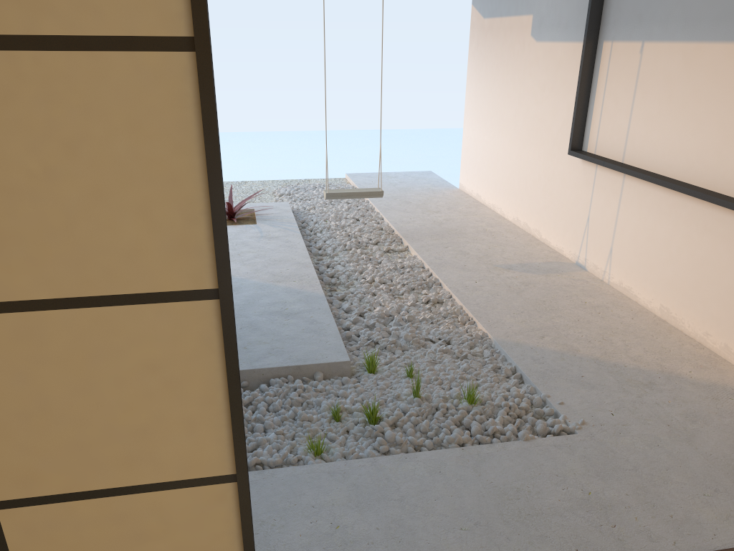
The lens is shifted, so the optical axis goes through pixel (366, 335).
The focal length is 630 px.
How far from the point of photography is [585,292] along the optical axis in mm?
4093

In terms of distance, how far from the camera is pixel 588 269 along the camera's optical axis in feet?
14.6

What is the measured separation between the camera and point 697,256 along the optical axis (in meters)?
3.38

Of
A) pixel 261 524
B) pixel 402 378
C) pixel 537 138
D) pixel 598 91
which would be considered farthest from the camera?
pixel 537 138

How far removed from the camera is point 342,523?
2.12 metres

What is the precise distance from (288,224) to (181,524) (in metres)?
4.62

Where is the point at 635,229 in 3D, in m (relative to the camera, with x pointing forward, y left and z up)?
(3.90, -1.65, 0.65)

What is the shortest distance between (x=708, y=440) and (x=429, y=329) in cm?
152

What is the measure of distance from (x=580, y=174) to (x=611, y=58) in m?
0.78

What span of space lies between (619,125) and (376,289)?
1828mm

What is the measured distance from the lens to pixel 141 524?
2.74 ft

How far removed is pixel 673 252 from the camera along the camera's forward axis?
3.57 metres

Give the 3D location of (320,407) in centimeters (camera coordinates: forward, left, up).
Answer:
(282, 21, -32)

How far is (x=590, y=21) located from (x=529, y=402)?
2.69 metres

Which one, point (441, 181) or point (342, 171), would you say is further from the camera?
point (342, 171)

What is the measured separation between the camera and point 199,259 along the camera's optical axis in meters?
0.70

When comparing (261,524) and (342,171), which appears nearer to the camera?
(261,524)

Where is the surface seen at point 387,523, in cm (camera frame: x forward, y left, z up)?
(212, -7, -63)

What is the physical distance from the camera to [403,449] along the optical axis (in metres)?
2.55

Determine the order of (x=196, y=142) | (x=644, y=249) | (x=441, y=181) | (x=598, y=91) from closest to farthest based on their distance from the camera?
1. (x=196, y=142)
2. (x=644, y=249)
3. (x=598, y=91)
4. (x=441, y=181)

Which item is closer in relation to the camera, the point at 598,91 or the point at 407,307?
the point at 407,307

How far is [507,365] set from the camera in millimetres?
3215

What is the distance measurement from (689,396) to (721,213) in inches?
39.0
